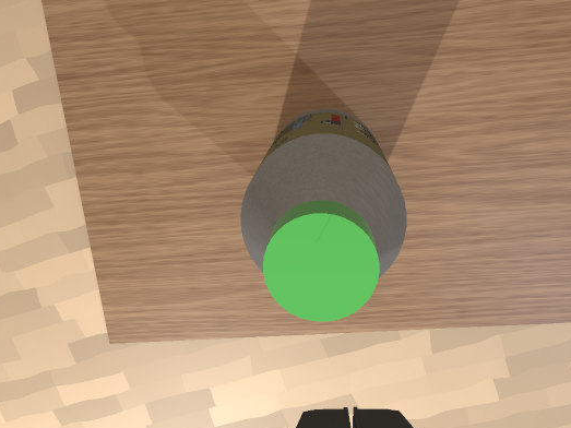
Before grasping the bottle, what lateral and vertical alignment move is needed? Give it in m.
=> Aligning the claw with the bottle in the tool frame takes 0.003 m left and 0.023 m up.
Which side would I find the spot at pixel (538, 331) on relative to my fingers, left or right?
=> Horizontally, the spot at pixel (538, 331) is offset from the gripper to the right.
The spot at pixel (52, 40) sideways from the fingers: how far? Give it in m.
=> The sideways correction needed to align the end effector with the spot at pixel (52, 40) is 0.123 m left.
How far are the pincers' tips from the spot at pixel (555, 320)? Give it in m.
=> The spot at pixel (555, 320) is located 0.225 m from the end effector's fingertips.
